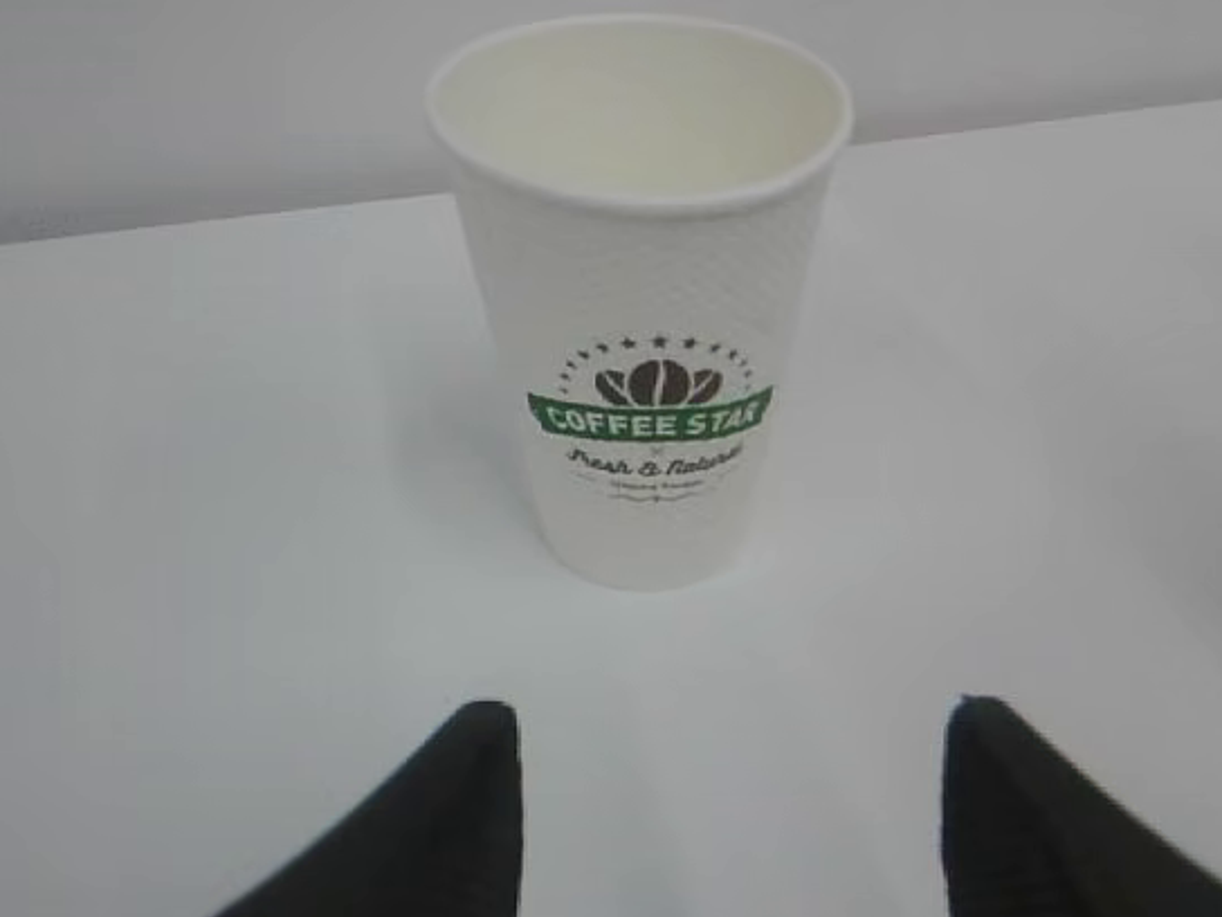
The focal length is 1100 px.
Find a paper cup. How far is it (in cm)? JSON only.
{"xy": [645, 158], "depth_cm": 27.0}
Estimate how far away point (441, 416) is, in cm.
33.0
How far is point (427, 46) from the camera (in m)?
0.411
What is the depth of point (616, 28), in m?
0.248
